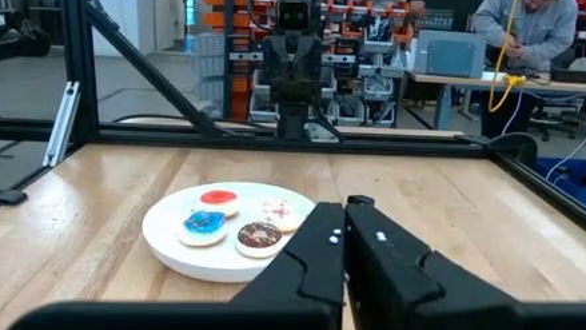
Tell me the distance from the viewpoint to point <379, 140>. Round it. 82 cm
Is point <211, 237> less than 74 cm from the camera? yep
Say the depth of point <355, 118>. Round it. 235 cm
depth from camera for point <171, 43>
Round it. 509 cm
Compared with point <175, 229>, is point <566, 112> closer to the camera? nope
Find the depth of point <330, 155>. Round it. 77 cm
